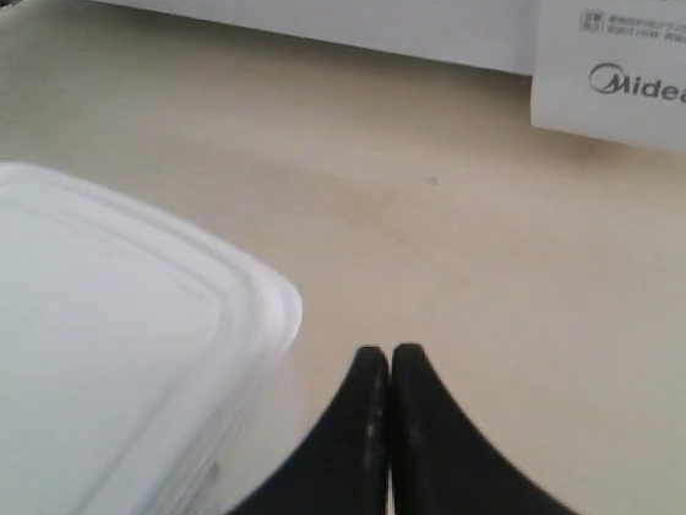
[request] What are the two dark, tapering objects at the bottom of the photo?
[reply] The gripper's fingers
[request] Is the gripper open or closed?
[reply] The gripper appears to be closed or very nearly closed.
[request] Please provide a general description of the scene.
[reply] The photo shows a plain beige surface with a white, rounded-edged object at the left and white items along the top edge. Branding is printed on the white item at the upper right. Two dark, tapering gripper fingers extend into view from the bottom.
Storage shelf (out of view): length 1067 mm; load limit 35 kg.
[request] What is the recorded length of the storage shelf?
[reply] The recorded length of the storage shelf is 1067 mm.
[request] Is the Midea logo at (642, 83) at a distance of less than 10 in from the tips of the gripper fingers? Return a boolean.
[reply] True
